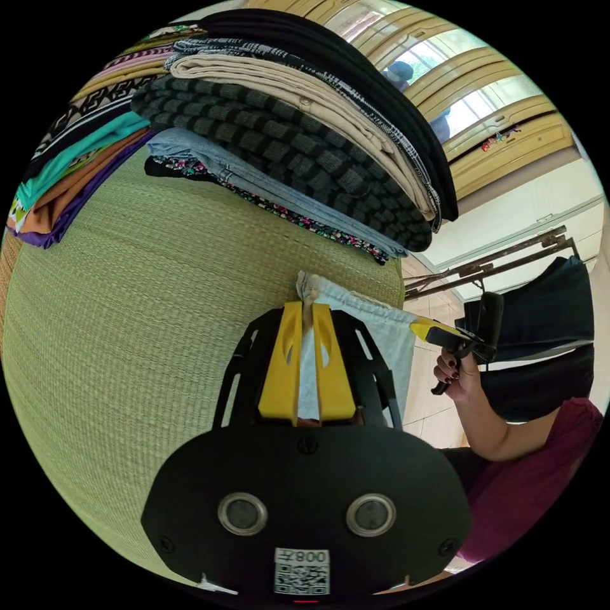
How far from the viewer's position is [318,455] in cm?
4.5

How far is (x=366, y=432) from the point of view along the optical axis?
0.05 metres

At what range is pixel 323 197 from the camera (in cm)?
22.9

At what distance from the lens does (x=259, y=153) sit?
17.8cm

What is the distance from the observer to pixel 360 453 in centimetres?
4.4

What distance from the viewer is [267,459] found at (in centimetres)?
4.3

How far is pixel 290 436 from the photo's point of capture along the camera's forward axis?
50 mm

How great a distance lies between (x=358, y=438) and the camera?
0.160 ft
